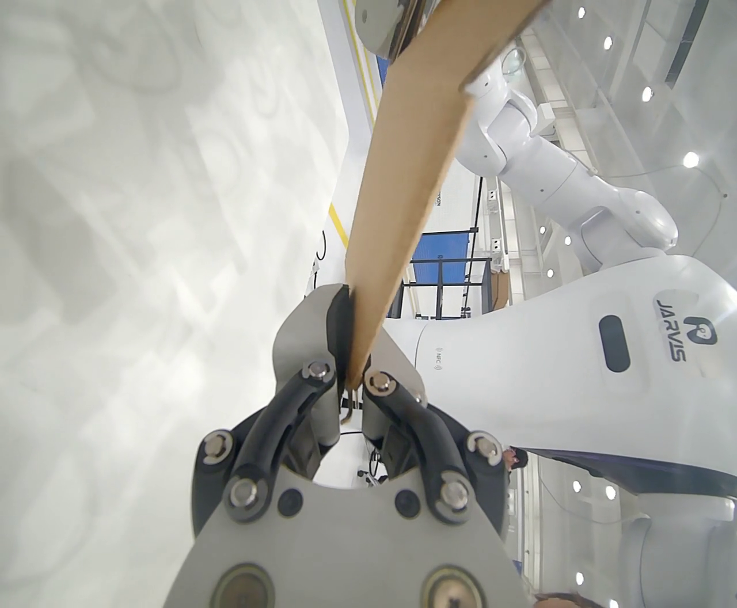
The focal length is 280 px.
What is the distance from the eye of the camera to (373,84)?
2.744 meters

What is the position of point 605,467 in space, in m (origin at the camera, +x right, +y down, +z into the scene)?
(0.308, 0.193, 0.311)

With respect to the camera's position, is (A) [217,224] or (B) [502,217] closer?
(A) [217,224]

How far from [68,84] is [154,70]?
0.069 metres

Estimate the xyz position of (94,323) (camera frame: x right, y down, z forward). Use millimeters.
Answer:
(-157, 9, 160)

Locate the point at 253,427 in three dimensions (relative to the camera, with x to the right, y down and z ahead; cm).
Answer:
(-2.7, 3.2, 7.3)

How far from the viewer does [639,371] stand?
27.4 cm

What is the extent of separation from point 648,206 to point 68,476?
2.404 feet

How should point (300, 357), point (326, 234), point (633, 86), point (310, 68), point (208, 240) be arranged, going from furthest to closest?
point (633, 86)
point (326, 234)
point (310, 68)
point (208, 240)
point (300, 357)

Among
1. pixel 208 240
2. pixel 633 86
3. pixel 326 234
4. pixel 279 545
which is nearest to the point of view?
pixel 279 545

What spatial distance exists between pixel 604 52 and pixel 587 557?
23.055 feet

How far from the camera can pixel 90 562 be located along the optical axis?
147mm

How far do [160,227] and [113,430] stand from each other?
0.143 meters

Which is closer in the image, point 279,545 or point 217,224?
point 279,545

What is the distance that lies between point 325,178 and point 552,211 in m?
0.417

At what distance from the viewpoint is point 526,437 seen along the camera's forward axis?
1.225 feet

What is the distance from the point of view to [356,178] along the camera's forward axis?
246.0 cm

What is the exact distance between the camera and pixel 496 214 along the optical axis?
459.0 centimetres

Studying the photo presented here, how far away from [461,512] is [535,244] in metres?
5.566

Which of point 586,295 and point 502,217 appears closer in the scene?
point 586,295

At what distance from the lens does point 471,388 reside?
0.420 m

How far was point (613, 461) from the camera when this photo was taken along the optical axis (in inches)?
11.56

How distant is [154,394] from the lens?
0.199 meters
